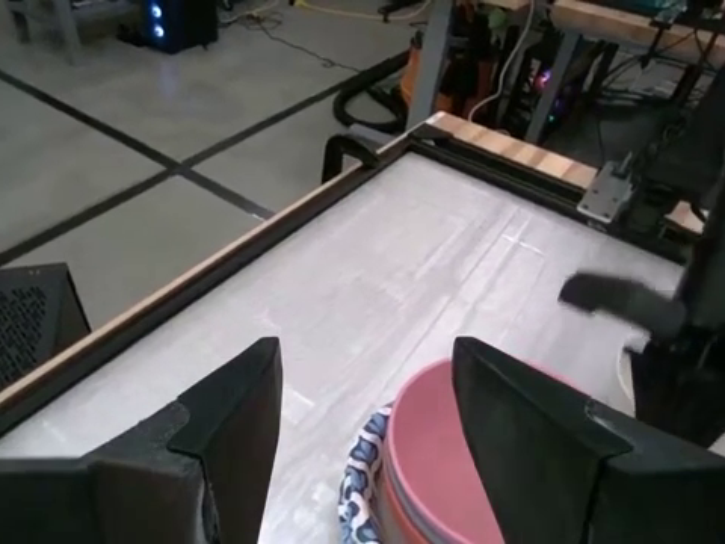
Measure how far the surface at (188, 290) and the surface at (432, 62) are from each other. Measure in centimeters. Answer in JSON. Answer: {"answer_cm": 253.8}
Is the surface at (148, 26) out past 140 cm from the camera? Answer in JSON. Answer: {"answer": true}
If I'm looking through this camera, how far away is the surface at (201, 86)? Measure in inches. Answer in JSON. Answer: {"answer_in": 133.1}
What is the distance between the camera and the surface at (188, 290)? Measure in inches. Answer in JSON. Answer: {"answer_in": 22.1}
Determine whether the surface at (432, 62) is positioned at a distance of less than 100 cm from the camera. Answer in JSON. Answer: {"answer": false}
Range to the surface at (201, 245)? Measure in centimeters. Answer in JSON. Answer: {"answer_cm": 206.5}
